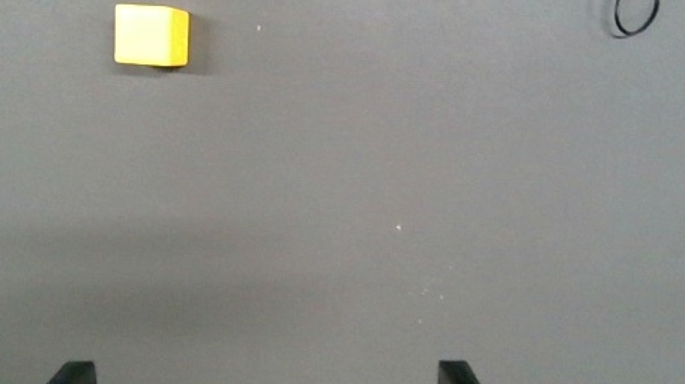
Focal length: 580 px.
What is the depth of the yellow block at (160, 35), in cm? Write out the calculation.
True size ≈ 6.4 cm
Endpoints: (116, 34), (188, 37)
Size in pixels = √((188 − 116)² + (37 − 34)²) = 72 px
Depth = focal length × true size / size in pixels = 580 × 6.4 / 72 = 51.6 cm
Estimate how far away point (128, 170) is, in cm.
57.1
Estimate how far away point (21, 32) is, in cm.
54.9
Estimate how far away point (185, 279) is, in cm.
59.0
